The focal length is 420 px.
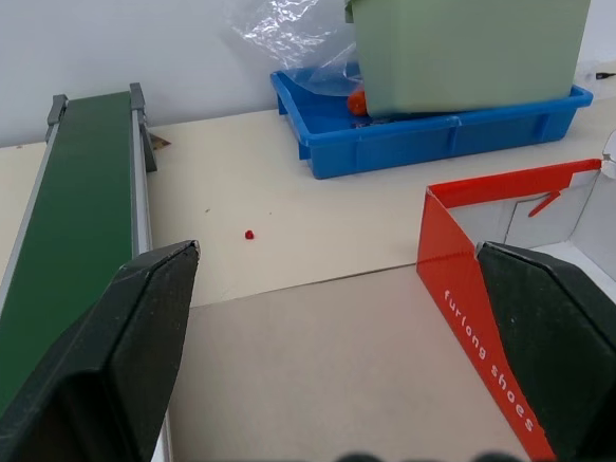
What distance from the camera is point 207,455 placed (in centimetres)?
23.8

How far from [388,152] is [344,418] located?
312 millimetres

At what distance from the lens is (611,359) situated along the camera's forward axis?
60 mm

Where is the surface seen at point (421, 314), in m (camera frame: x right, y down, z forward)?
(0.086, 0.064, 0.315)

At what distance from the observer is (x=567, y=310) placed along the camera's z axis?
0.07m

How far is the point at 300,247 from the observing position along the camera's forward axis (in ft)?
1.28

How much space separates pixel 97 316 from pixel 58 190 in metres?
0.35

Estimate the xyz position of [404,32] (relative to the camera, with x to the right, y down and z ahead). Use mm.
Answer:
(99, -206, 430)

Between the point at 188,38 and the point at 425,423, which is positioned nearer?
the point at 425,423

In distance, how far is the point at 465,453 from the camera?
0.756 feet

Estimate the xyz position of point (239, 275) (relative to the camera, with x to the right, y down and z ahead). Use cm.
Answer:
(-6.0, 3.9, 36.5)

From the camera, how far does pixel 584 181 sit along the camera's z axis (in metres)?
0.33

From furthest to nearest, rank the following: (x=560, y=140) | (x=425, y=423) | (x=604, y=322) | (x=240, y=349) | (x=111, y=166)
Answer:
(x=560, y=140)
(x=111, y=166)
(x=240, y=349)
(x=425, y=423)
(x=604, y=322)

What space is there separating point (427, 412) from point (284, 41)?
505 millimetres

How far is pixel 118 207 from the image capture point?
13.27 inches

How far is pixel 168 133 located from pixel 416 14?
14.69 inches

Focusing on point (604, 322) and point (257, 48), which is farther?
point (257, 48)

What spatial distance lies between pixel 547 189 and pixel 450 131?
0.549 feet

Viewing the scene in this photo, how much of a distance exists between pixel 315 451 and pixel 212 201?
298 mm

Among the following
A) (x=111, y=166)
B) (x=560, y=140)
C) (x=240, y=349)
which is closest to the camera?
(x=240, y=349)

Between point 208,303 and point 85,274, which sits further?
point 208,303

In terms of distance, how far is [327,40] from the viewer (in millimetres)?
575

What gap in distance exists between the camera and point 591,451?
6.5 cm
